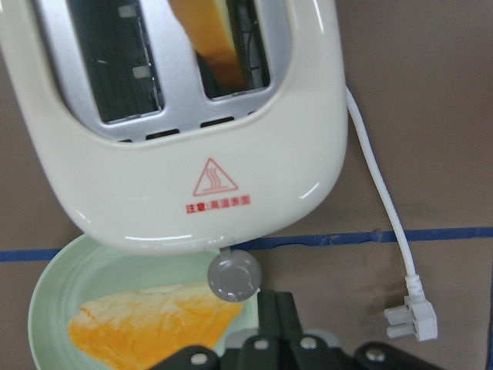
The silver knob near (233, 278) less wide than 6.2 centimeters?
Yep
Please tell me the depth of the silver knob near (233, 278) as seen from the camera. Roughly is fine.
16 centimeters
